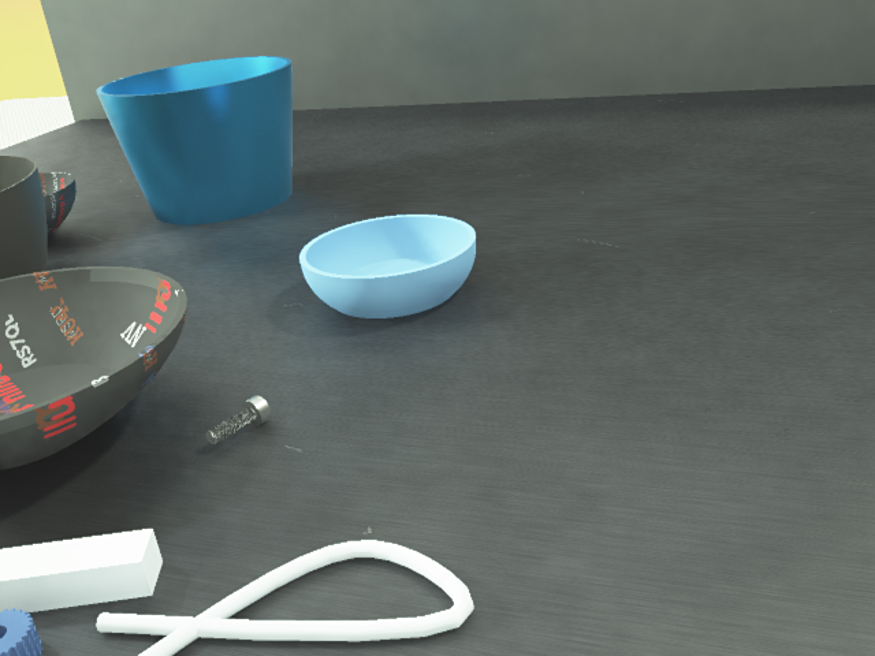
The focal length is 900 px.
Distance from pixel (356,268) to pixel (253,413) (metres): 0.16 m
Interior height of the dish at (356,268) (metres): 0.02 m
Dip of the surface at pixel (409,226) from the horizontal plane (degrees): 84 degrees
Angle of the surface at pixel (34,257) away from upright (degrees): 16 degrees
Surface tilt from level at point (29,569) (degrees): 1 degree
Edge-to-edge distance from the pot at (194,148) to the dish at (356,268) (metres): 0.15 m
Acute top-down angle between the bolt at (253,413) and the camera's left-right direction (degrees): 51 degrees
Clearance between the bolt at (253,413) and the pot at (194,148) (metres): 0.29 m
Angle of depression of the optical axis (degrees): 25 degrees
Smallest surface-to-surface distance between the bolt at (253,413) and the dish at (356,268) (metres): 0.09 m
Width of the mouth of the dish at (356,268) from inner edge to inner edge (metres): 0.09 m
